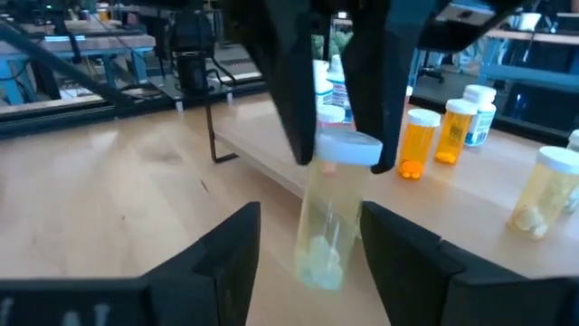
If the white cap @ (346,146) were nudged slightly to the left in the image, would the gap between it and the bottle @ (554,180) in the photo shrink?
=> no
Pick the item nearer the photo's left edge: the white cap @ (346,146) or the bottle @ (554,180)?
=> the white cap
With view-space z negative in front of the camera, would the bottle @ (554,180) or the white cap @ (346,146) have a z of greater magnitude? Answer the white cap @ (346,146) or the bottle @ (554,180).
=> the bottle
